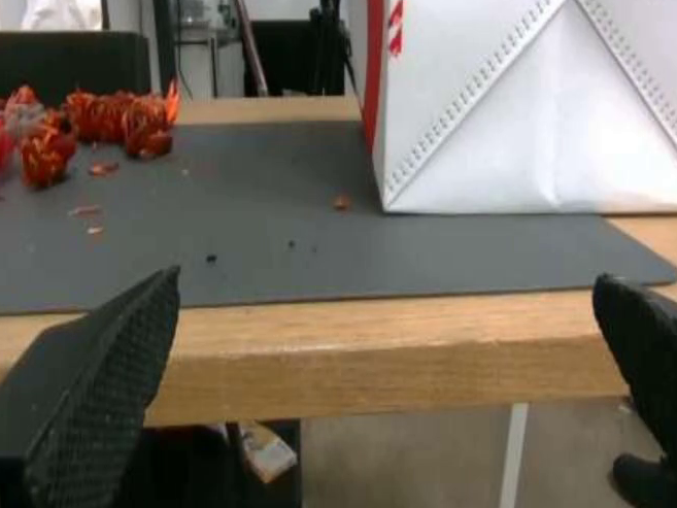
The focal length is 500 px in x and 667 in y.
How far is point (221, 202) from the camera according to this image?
31.4 cm

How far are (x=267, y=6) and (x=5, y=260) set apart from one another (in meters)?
2.674

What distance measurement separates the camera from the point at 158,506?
1130mm

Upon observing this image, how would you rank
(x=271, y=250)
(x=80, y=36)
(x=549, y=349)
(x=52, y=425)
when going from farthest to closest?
(x=80, y=36), (x=271, y=250), (x=549, y=349), (x=52, y=425)

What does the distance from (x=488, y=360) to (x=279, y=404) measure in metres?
0.075

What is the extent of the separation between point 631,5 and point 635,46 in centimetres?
1.6

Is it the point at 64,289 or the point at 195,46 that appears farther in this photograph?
the point at 195,46

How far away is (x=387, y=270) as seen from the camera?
0.221 m

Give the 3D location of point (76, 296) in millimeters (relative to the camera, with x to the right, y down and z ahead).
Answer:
(-109, 13, 207)

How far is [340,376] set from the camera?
17.3 cm

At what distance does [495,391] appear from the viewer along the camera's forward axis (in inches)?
6.96

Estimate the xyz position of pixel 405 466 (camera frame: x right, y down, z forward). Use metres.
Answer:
(0.178, 0.426, 1.321)

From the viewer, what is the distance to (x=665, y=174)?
27.4cm

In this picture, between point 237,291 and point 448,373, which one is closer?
point 448,373

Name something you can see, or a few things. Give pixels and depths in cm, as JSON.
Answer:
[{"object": "bag", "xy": [567, 45], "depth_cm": 26.7}]

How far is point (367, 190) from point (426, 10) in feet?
0.319

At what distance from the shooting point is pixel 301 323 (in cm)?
18.6

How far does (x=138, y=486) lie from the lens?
1.169 metres
